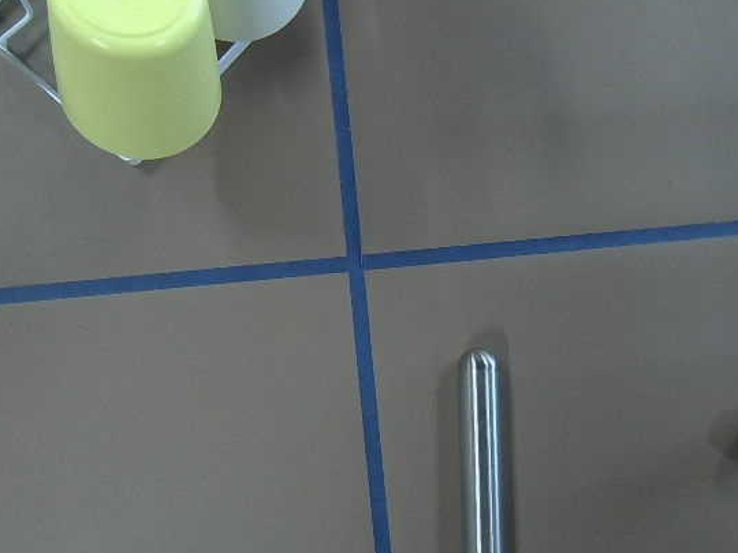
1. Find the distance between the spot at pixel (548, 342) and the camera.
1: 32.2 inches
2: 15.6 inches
2
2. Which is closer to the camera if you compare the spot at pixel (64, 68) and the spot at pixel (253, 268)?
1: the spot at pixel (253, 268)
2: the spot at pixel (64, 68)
2
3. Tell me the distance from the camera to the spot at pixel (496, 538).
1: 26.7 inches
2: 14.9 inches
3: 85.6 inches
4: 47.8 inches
2
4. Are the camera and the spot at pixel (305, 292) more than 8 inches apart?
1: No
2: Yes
2
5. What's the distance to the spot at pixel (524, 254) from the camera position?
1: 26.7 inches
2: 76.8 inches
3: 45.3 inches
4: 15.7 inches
4
